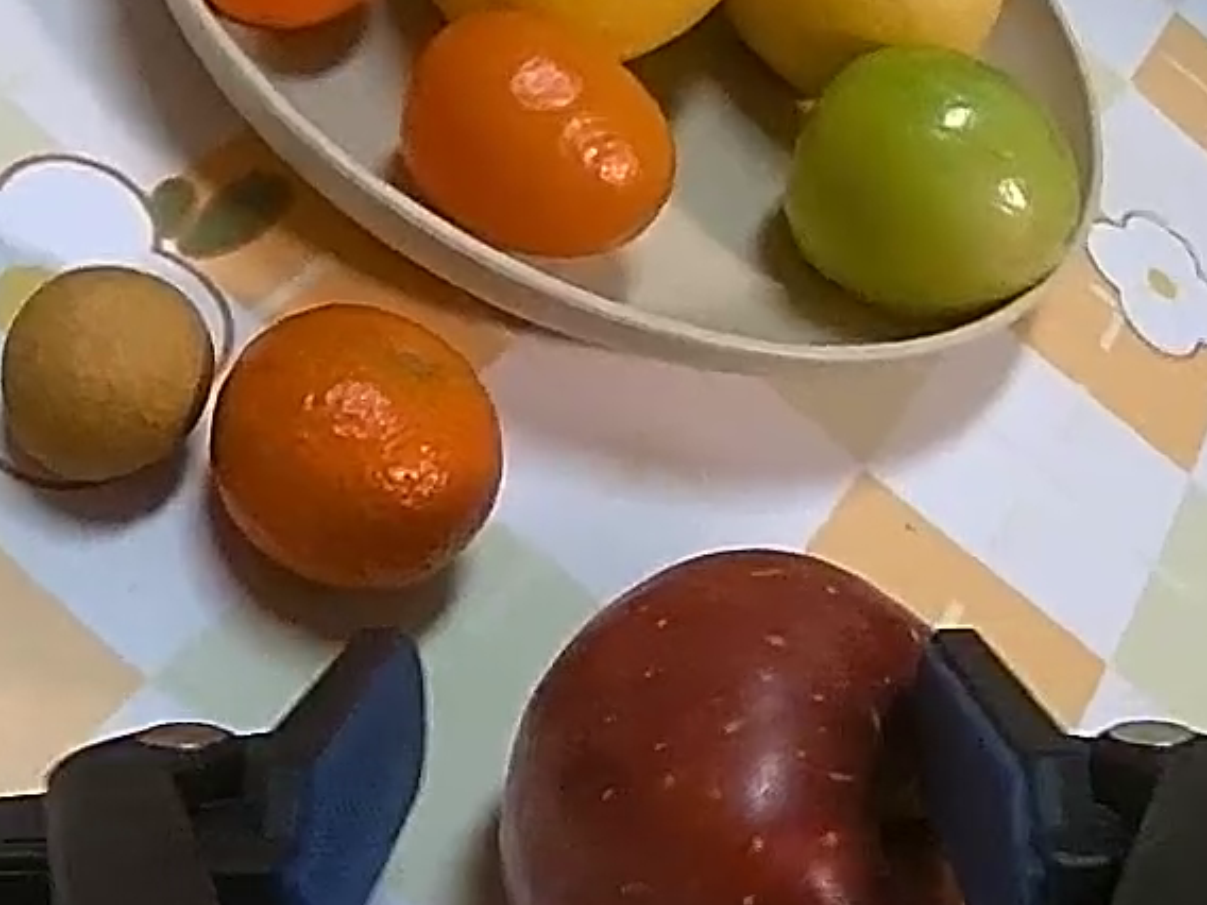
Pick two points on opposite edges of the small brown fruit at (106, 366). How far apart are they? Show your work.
Actual span: about 2.8 cm
Edge pixels: (102, 486), (110, 264)
Span in pixels = sqrt((110 - 102)^2 + (486 - 264)^2) = 222 px
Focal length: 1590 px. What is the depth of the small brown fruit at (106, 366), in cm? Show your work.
Depth = focal length * actual span / span in pixels = 1590 * 2.8 / 222 = 20.1 cm
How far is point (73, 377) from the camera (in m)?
0.187
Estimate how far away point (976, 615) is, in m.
0.258
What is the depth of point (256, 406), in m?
0.192
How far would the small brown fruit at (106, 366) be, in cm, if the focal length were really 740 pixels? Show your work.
Depth = focal length * actual span / span in pixels = 740 * 2.8 / 222 = 9.3 cm
